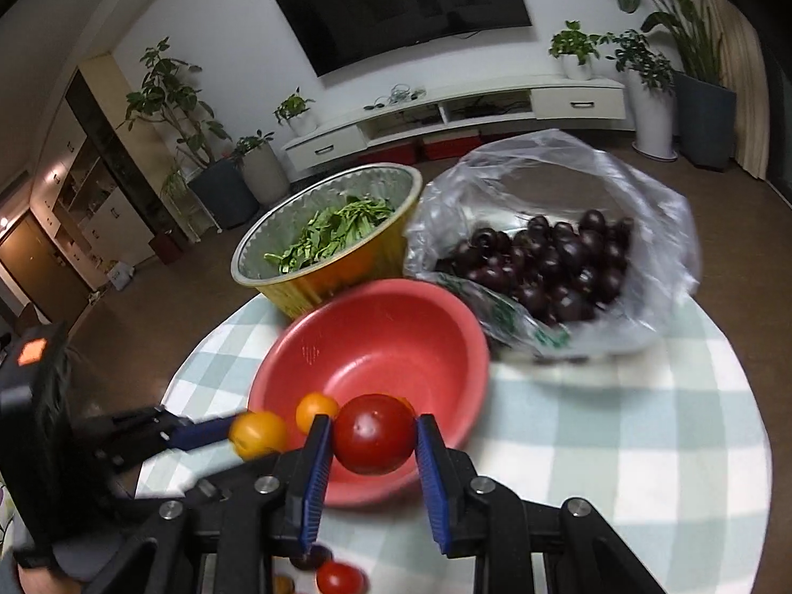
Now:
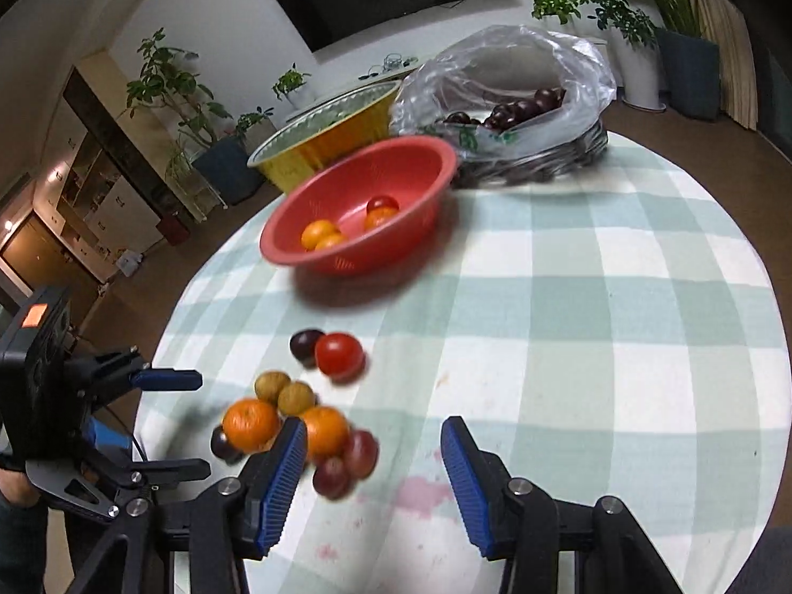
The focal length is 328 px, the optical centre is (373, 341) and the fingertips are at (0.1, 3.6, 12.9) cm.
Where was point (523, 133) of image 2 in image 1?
[577, 342]
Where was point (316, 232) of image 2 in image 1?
[312, 409]
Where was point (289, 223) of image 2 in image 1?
[281, 374]
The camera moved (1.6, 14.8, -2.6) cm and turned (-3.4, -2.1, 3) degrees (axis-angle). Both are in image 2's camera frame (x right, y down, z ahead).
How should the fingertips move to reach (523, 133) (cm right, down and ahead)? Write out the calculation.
Match in image 1: (577, 342)
Lens distortion: too large to triangulate
Depth by eye ≈ 20.1 cm
Right of the camera ≈ 11.9 cm
Down from the camera ≈ -16.5 cm
Offset = (right, down, depth) - fingertips = (11.9, -16.5, 20.1) - (0.1, 3.6, 12.9) = (11.8, -20.1, 7.2) cm
Would the fingertips close on that exact spot? no
